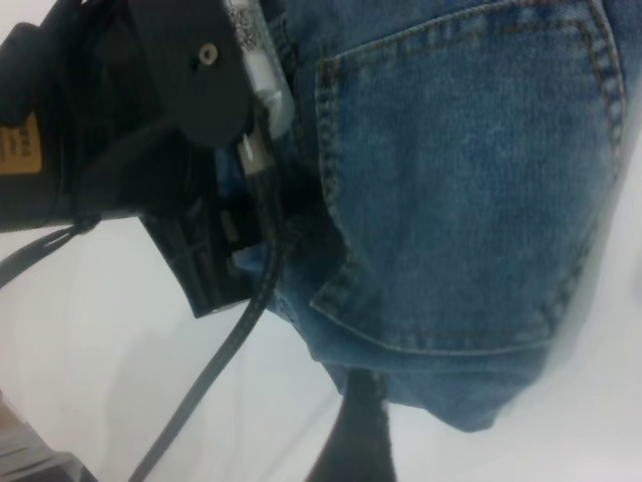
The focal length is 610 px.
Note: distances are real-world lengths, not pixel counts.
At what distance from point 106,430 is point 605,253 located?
17.75 inches

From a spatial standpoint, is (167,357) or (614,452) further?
(167,357)

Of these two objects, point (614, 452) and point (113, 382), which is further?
point (113, 382)

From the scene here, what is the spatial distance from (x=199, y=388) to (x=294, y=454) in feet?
0.31

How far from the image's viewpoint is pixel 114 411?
53.1 cm

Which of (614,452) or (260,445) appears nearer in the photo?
(614,452)

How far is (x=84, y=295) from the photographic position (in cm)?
54.5

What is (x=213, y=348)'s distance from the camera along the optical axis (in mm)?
433

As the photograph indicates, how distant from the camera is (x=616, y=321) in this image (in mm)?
253

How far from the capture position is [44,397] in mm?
625

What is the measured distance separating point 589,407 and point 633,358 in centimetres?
3.0

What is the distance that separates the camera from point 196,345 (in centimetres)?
44.6

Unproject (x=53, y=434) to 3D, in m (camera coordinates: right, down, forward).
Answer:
(-0.264, 0.190, 0.622)

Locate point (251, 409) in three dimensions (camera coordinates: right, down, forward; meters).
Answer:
(-0.045, 0.113, 0.425)

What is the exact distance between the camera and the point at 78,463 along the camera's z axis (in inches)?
23.34

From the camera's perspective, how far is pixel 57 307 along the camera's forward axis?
0.58 metres

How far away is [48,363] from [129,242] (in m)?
0.21

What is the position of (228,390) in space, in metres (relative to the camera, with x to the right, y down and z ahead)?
(-0.063, 0.103, 0.440)

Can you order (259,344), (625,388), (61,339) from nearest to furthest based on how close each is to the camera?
(625,388) < (259,344) < (61,339)

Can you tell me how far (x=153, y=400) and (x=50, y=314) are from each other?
0.17 m

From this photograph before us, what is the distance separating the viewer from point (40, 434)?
0.65m

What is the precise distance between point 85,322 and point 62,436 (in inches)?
5.50

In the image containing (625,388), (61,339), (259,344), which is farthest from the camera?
(61,339)
